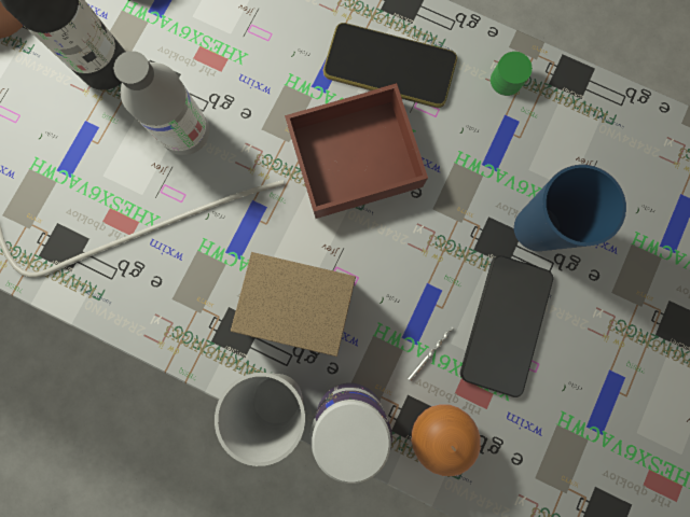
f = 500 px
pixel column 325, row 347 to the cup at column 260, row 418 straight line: 12 cm
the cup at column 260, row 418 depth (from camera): 53 cm
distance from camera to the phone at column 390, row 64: 58 cm
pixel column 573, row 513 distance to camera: 52 cm
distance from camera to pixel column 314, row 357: 54 cm
